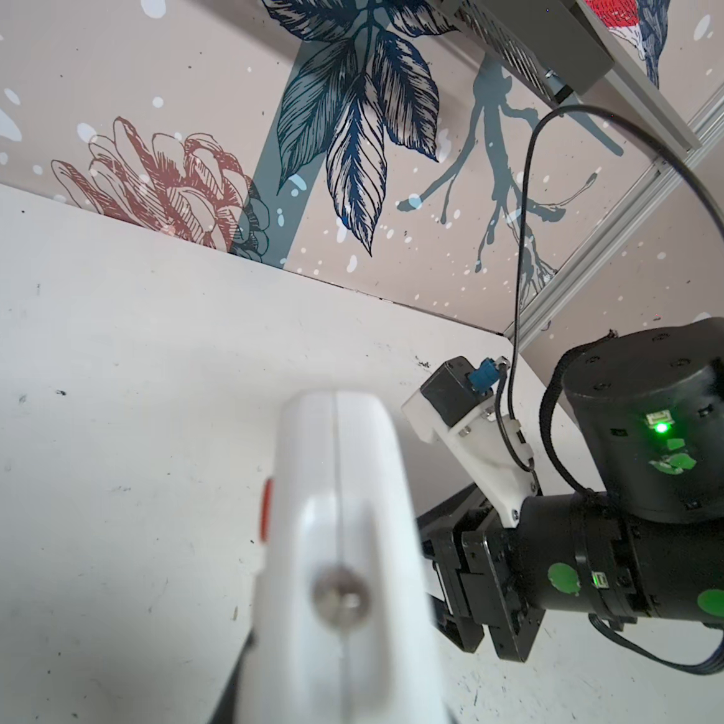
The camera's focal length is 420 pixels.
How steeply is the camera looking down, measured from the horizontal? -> Around 30 deg
